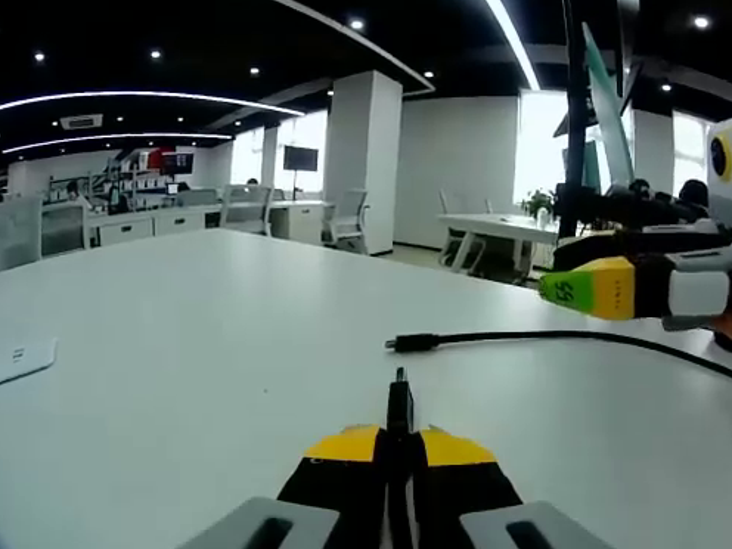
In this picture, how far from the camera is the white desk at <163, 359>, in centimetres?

around 17.3 cm

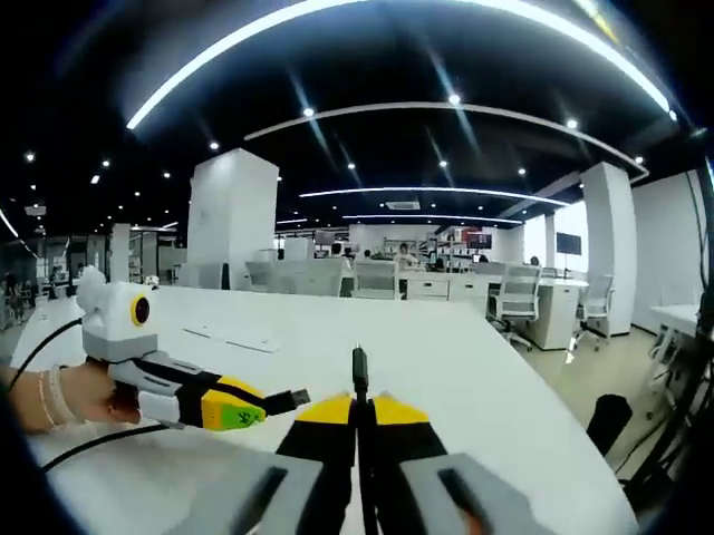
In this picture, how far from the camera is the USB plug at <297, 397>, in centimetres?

around 15.8 cm

